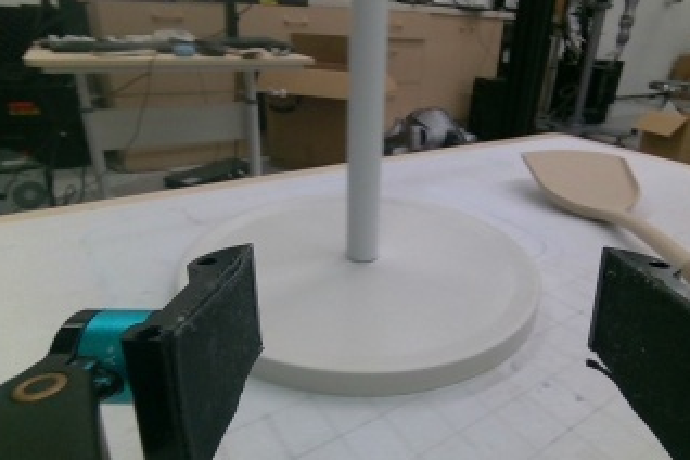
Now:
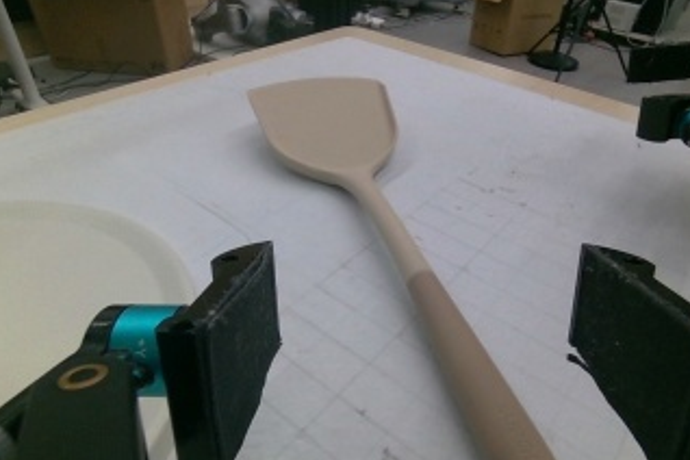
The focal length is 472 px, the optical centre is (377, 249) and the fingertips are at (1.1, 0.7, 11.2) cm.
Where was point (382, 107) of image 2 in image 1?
[625, 173]
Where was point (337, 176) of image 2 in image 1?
[598, 211]
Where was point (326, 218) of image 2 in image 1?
[590, 236]
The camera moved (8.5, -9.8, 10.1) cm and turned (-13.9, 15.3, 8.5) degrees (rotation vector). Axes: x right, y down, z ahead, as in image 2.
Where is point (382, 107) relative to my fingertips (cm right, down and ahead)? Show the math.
Match in image 1: (625, 173)
Lens distortion: small
Without the rotation = (625, 173) rotated by (13.9, -15.3, -8.5) degrees = (472, 35)
Shift in x = 472 - 382 = 90 px
Pixels from centre = 472 - 377 = 95 px
Depth = (focal length × move right - pixels from centre × move ahead) / shift = (472 × 8.5 - 95 × 10.1) / 90 = (4012 - 959.5) / 90 = 3052.5 / 90 = 33.9 cm
Right of the camera = (x - centre x) × depth / focal length = (382 - 377) × 33.9 / 472 = 0.4 cm
Down from the camera = (y - centre y) × depth / focal length = (107 - 249) × 33.9 / 472 = -10.2 cm
Offset = (right, down, depth) - fingertips = (0.4, -10.2, 33.9) - (1.1, 0.7, 11.2) = (-0.7, -10.9, 22.7) cm
Would closing now pinch that exact spot? no
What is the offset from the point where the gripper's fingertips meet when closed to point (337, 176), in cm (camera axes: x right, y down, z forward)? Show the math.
Match in image 1: (598, 211)
Lens distortion: small
Without the rotation = (598, 211) rotated by (13.9, -15.3, -8.5) degrees = (450, 76)
Shift in x = 450 - 337 = 113 px
Pixels from centre = 450 - 377 = 73 px
Depth = (focal length × move right - pixels from centre × move ahead) / shift = (472 × 8.5 - 73 × 10.1) / 113 = (4012 - 737.3) / 113 = 3274.7 / 113 = 29.0 cm
Right of the camera = (x - centre x) × depth / focal length = (337 - 377) × 29.0 / 472 = -2.5 cm
Down from the camera = (y - centre y) × depth / focal length = (176 - 249) × 29.0 / 472 = -4.5 cm
Offset = (right, down, depth) - fingertips = (-2.5, -4.5, 29.0) - (1.1, 0.7, 11.2) = (-3.6, -5.2, 17.8) cm
Would closing now pinch that exact spot? no
